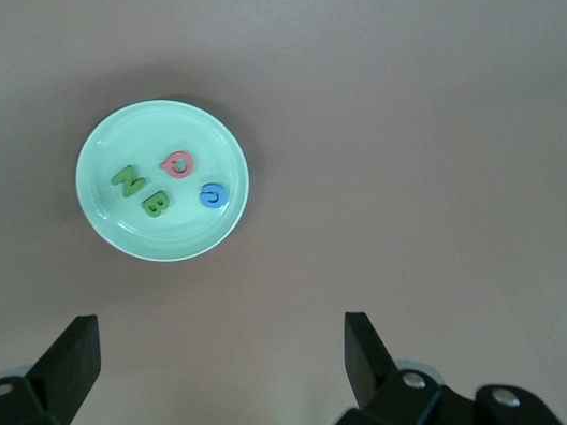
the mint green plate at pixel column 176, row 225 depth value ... 52 centimetres
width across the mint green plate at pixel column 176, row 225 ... 20 centimetres
